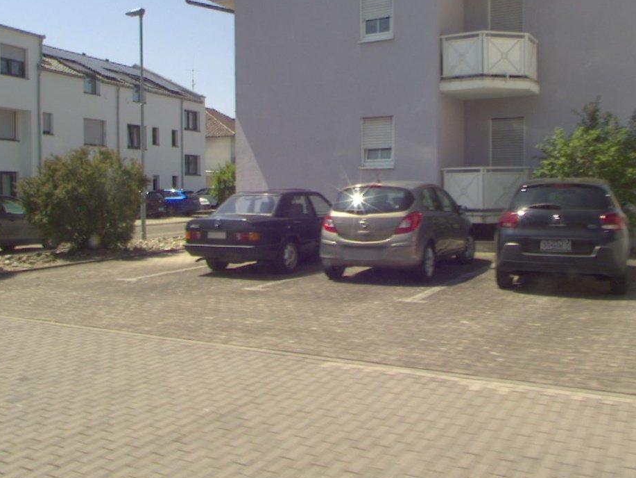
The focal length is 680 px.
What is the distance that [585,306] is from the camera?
8372 millimetres

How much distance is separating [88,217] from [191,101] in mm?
32140

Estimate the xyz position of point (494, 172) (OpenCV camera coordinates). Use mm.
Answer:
(4274, -1560, 16610)

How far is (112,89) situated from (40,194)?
83.2 feet

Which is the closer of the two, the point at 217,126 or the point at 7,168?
the point at 7,168

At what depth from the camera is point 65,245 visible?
14748mm

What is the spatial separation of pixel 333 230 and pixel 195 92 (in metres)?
38.5

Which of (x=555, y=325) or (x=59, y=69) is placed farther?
(x=59, y=69)

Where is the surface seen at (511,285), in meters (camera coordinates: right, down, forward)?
(2.66, 0.61, 9.49)

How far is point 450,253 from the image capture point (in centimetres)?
1134

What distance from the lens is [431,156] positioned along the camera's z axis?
15.2 m

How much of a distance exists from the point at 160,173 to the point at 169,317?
35732 millimetres

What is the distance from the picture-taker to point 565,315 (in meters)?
7.81

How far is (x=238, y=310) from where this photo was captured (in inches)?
323

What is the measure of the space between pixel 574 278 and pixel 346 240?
140 inches

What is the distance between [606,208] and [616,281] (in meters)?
0.90

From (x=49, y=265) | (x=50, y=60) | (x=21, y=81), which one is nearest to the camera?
(x=49, y=265)

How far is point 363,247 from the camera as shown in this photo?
1012 centimetres

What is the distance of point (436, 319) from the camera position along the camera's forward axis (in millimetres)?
7594

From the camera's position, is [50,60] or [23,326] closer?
[23,326]

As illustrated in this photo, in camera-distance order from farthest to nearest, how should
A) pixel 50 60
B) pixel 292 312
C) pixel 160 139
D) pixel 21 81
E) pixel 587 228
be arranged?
1. pixel 160 139
2. pixel 50 60
3. pixel 21 81
4. pixel 587 228
5. pixel 292 312

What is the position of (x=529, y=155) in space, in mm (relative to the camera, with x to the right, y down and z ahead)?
(5012, -1896, 16163)

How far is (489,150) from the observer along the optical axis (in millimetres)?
16613
